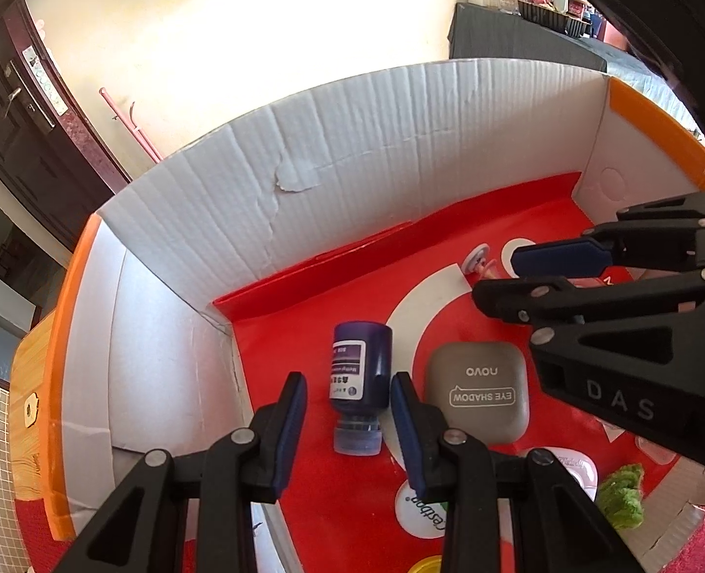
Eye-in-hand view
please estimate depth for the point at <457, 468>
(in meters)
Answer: Depth: 0.060m.
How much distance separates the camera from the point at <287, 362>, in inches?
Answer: I'd say 5.9in.
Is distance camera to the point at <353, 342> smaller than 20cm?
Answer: yes
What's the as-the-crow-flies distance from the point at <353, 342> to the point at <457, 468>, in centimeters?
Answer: Roughly 5.8cm in a straight line.
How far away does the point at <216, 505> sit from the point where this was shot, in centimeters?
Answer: 4.5cm or so.
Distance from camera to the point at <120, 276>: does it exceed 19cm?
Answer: no
